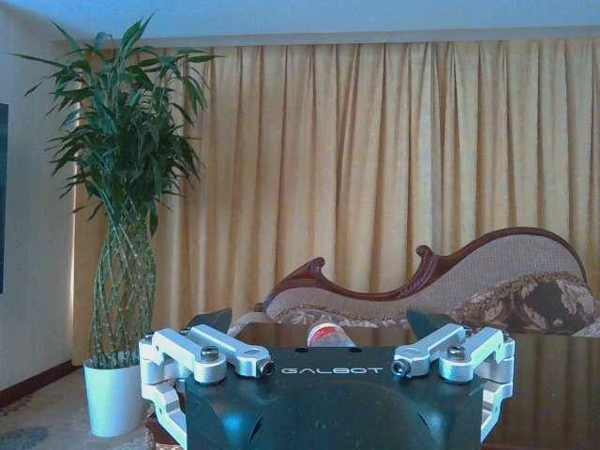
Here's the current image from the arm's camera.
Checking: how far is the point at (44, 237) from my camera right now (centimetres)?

241.0 centimetres

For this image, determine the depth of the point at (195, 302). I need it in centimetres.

256.0 centimetres

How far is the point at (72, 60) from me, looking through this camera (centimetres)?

249.4 centimetres

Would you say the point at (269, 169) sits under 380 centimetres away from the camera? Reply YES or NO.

YES

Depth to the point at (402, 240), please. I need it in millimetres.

2465 millimetres

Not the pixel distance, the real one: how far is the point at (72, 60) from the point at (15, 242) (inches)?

50.3 inches

